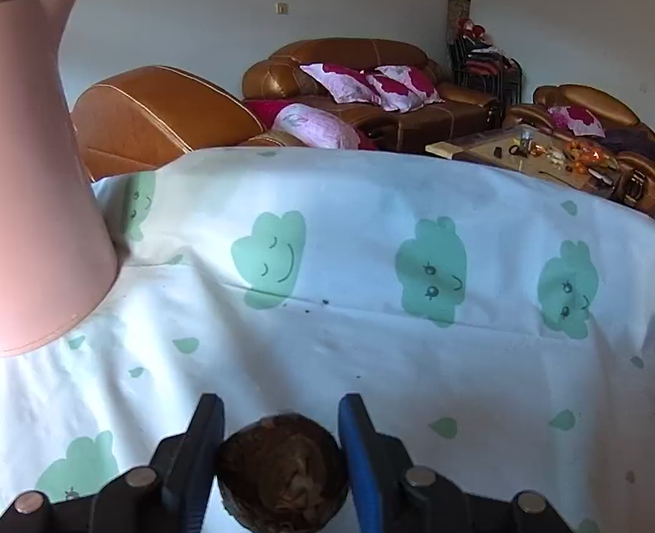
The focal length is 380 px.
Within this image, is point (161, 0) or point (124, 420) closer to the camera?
point (124, 420)

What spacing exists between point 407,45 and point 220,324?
11.747ft

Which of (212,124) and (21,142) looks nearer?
(21,142)

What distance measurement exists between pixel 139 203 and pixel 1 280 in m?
0.120

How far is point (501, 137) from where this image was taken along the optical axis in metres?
1.803

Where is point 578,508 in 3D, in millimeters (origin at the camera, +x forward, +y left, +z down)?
(115, -115, 99)

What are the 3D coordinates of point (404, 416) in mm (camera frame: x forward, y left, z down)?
(159, -36, 66)

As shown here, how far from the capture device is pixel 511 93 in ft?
11.043

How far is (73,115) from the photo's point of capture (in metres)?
1.222

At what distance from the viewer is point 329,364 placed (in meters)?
0.183

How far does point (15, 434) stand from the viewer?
127 mm

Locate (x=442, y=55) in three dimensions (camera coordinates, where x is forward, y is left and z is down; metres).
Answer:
(3.677, -1.343, -2.364)

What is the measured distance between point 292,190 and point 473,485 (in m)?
0.189

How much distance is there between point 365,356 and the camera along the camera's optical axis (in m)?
0.189

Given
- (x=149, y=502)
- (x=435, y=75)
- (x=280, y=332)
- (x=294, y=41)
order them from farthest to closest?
(x=435, y=75) → (x=294, y=41) → (x=280, y=332) → (x=149, y=502)

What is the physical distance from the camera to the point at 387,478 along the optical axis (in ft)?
0.248

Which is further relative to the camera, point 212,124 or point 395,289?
point 212,124

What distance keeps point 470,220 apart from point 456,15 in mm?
4573

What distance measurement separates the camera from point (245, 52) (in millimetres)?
2229

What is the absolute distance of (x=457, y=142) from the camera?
162.9 centimetres

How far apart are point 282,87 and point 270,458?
2374mm

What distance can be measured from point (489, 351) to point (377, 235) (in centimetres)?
9.2

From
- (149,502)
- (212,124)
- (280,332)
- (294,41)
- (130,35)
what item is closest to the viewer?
(149,502)
